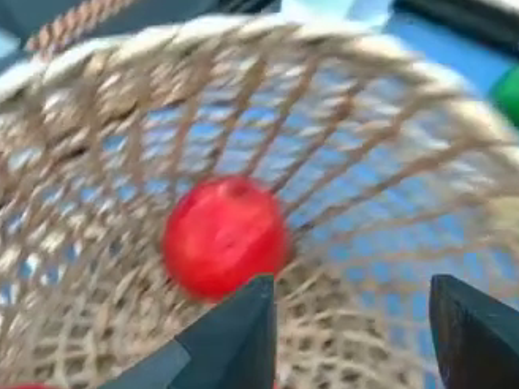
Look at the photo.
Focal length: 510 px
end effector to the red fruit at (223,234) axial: 19.1 cm
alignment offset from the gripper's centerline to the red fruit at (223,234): 5.9 cm to the left, 6.3 cm down
